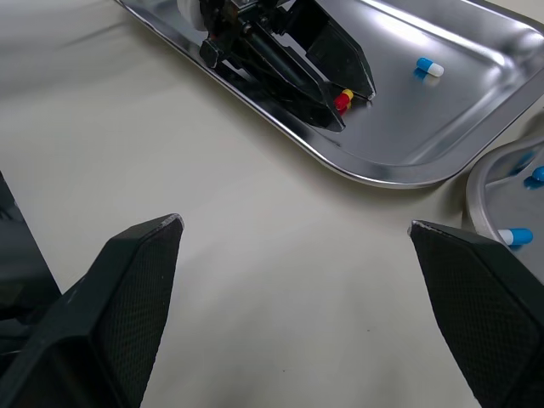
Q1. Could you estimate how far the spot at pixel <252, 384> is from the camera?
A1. 12.0 cm

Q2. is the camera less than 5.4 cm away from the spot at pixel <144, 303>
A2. no

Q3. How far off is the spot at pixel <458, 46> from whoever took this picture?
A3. 25.0 cm

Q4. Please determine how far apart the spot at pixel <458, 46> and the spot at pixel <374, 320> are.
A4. 23.0 cm

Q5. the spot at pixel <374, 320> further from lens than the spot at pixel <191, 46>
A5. no

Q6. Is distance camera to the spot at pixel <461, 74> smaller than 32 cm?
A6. yes

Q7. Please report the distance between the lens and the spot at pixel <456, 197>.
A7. 16.8 cm

